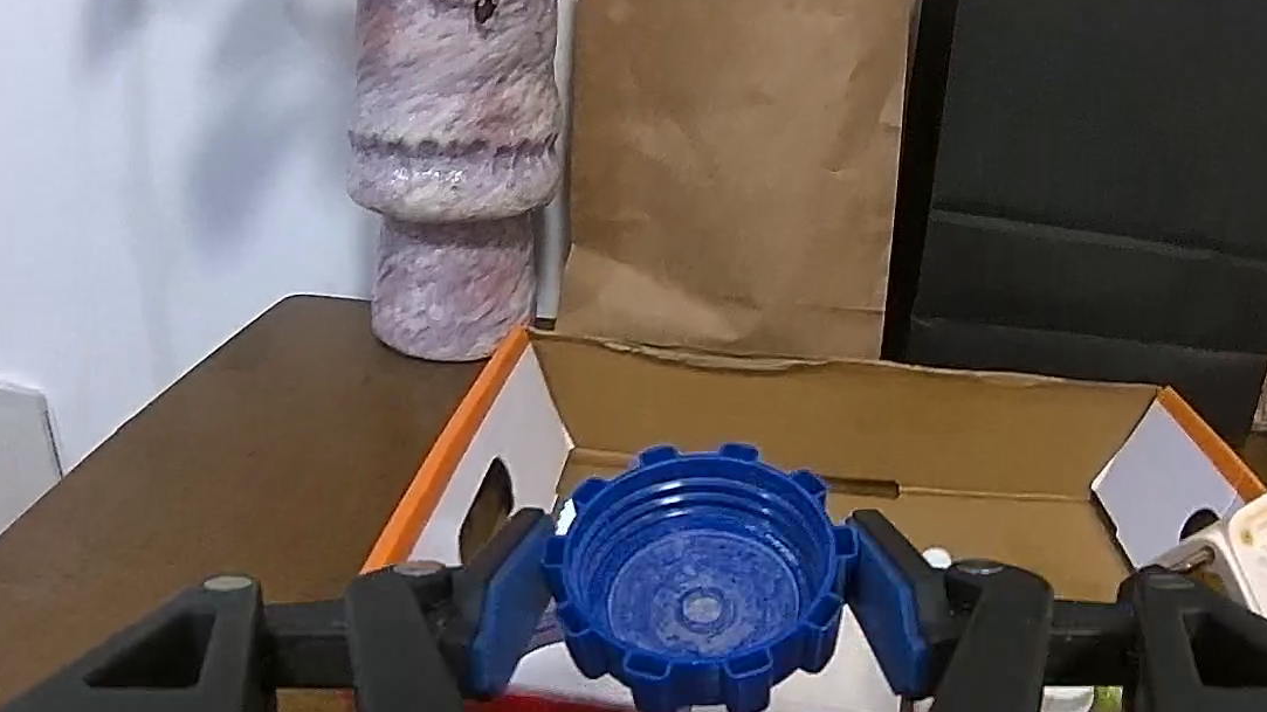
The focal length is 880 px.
Is the 11 cm opening of the gripper too small for the blue cap at (x=699, y=587)?
No.
Does sliding the cardboard box at (x=860, y=400) across to the blue cap at (x=699, y=587) bring it closer to the camera or take it farther from the camera?
closer
Picture the camera frozen in place: which way must the cardboard box at (x=860, y=400) move to reach the horizontal centre of the image?
left
